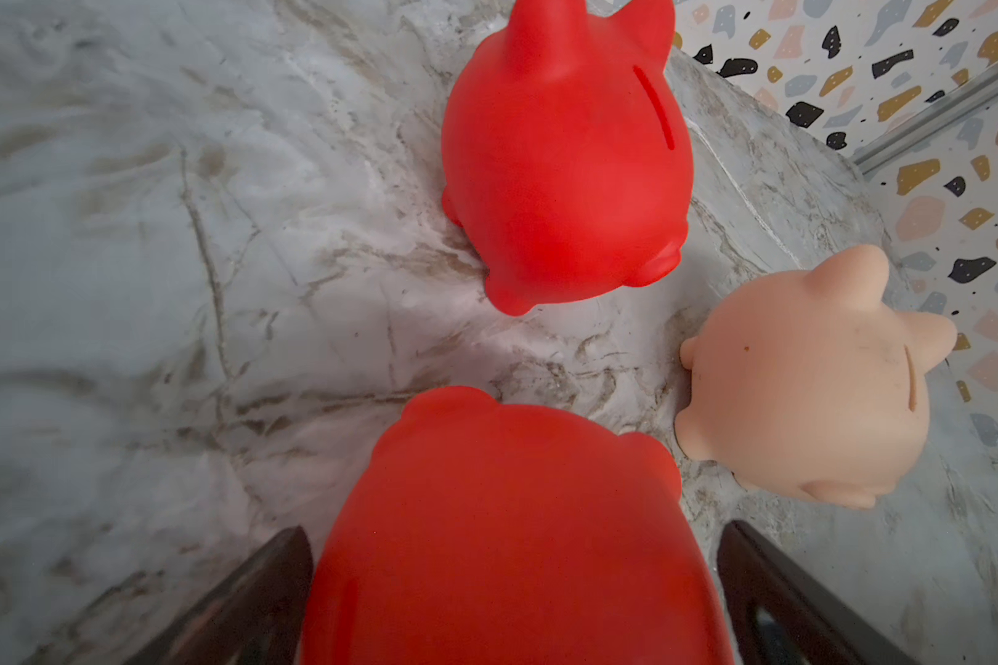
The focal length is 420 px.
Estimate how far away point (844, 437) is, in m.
0.177
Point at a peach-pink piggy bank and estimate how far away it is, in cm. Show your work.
Position in the image: (809, 363)
Edges: (773, 491), (847, 249)
Size in the image = sqrt((847 - 773)^2 + (491 - 249)^2) = 253 px
True size: about 11.4 cm
Distance = focal length * true size / size in the image = 420 * 11.4 / 253 = 18.9 cm
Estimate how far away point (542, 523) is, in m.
0.083
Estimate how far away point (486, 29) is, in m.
0.289
